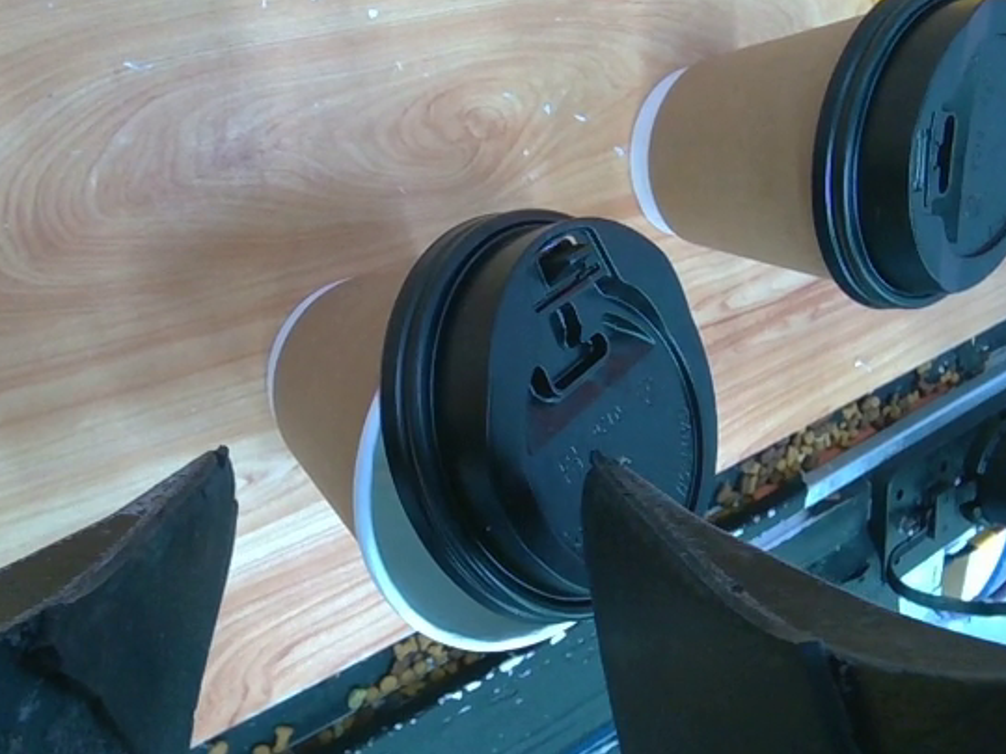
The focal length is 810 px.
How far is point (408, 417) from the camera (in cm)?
14.9
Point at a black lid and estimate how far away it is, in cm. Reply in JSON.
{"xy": [546, 360], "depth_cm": 15.9}
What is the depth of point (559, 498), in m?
0.159
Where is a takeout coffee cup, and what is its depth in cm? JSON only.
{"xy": [842, 148], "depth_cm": 20.3}
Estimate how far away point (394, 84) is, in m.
0.236
